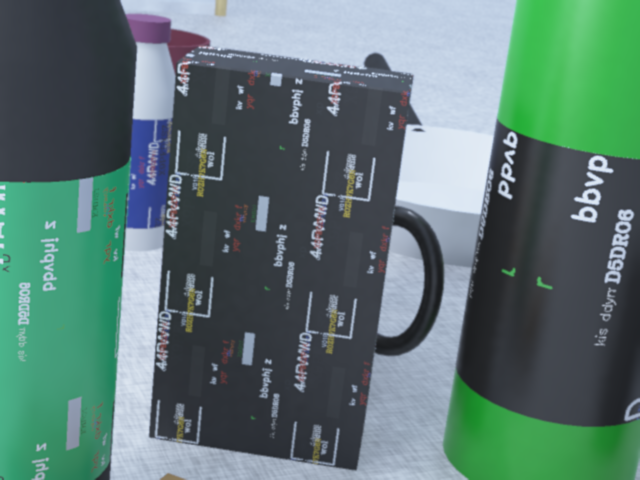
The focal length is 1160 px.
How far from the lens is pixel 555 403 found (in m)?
0.476

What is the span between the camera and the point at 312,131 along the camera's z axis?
1.500 feet

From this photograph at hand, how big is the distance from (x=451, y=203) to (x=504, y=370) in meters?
0.427

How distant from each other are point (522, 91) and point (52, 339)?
8.27 inches

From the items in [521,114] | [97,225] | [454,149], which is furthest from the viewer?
[454,149]

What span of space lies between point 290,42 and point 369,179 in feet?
3.732

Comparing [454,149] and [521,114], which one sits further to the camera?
[454,149]

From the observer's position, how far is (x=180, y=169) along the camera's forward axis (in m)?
0.468

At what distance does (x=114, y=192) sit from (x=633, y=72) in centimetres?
19.9

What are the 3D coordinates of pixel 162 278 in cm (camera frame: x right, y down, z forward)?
(-6.6, 1.6, 48.4)

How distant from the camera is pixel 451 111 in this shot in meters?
1.256

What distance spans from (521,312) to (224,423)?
0.137 m

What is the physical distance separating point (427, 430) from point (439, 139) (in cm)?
45.1

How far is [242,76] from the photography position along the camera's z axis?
1.488 feet

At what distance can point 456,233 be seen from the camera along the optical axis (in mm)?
752

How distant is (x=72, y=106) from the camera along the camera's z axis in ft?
1.119

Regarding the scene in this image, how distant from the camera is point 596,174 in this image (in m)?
0.445

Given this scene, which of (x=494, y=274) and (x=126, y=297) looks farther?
(x=126, y=297)

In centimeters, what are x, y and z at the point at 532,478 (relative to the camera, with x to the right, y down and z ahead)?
(9.0, 10.1, 48.8)

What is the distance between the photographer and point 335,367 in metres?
0.488

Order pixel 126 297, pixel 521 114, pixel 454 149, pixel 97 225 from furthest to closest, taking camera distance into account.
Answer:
pixel 454 149 > pixel 126 297 > pixel 521 114 > pixel 97 225

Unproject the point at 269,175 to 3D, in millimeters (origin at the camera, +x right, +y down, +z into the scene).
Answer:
(-20, -26, 465)
